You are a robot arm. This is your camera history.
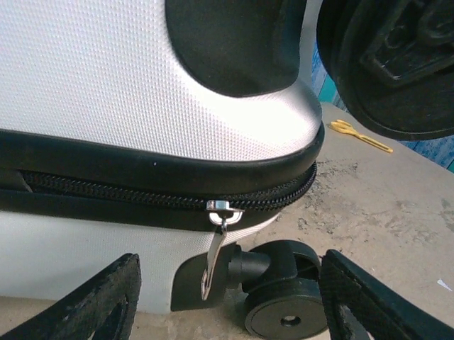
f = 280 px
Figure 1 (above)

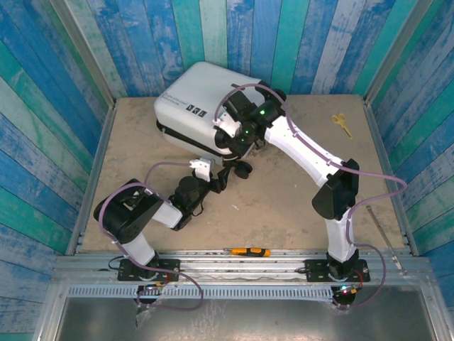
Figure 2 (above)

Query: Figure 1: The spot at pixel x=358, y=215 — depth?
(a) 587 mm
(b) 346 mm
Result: (b) 346 mm
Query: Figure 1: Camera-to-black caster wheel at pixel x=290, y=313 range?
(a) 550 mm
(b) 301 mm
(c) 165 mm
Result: (c) 165 mm
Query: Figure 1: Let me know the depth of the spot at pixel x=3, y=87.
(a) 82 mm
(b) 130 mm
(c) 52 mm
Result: (a) 82 mm
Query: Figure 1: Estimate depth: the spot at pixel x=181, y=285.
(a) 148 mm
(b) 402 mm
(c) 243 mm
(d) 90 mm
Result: (a) 148 mm
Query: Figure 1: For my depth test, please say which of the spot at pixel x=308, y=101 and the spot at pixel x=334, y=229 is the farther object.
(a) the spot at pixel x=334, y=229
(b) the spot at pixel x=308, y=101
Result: (a) the spot at pixel x=334, y=229
